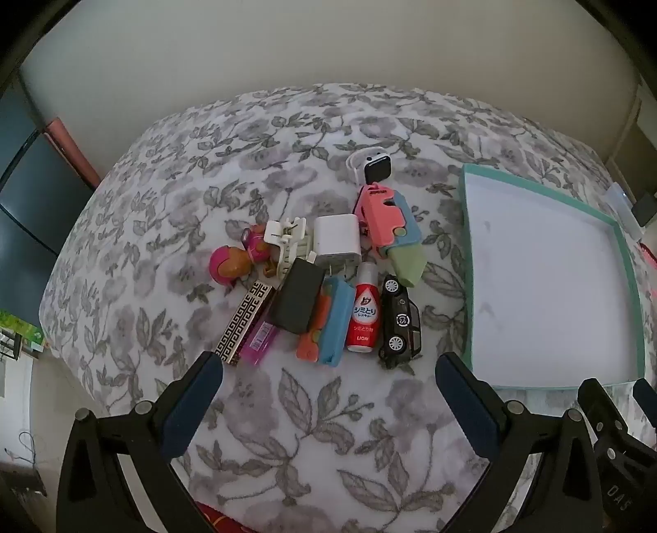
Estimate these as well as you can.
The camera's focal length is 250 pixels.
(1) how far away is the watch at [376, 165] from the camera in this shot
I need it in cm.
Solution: 24.7 centimeters
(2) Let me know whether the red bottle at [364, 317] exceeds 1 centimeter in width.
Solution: yes
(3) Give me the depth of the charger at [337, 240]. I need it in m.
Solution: 0.212 meters
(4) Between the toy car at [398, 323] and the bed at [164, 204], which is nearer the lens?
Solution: the toy car
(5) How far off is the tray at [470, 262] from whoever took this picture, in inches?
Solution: 7.3 inches
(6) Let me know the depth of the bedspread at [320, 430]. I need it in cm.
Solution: 17.2 centimeters
